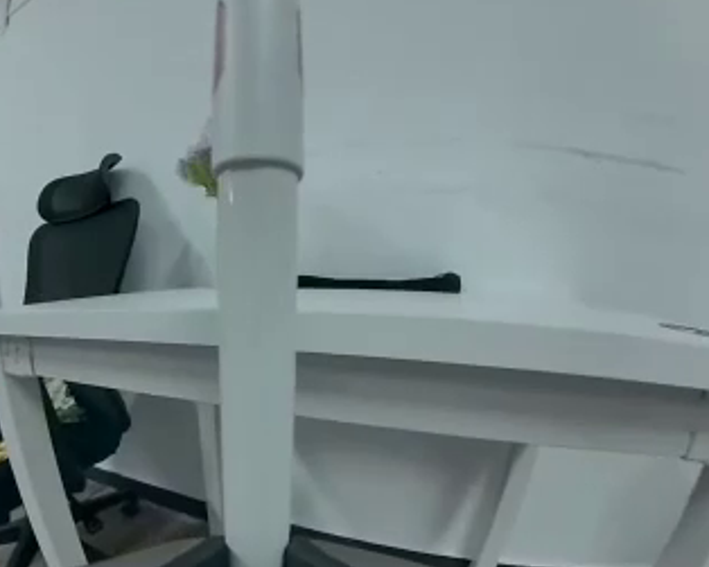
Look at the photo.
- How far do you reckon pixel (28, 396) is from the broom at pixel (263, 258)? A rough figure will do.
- 0.44 metres.
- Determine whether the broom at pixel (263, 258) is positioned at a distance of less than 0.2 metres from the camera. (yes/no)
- Yes.
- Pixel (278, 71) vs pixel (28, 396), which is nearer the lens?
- Pixel (278, 71).
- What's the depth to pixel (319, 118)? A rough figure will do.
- 0.79 metres.
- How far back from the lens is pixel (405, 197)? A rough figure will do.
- 0.76 metres.
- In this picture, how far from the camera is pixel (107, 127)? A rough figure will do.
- 0.88 metres.
